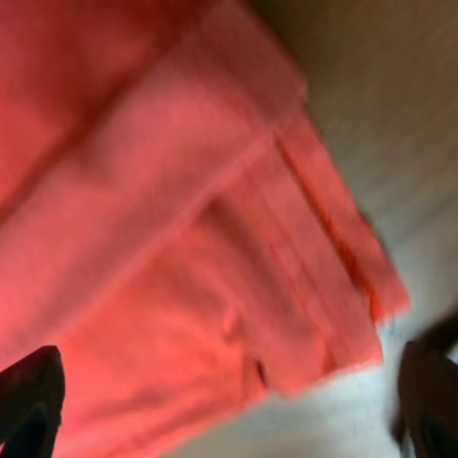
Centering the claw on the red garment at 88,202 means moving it 4.9 cm to the left and 1.8 cm up.
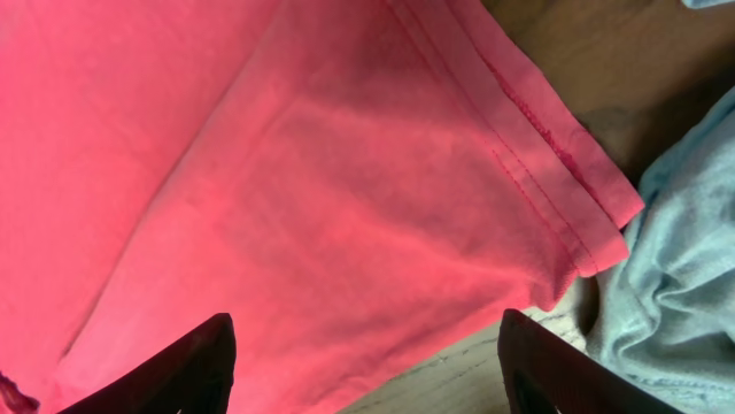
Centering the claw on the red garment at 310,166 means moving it 2.6 cm to the left and 1.4 cm up.
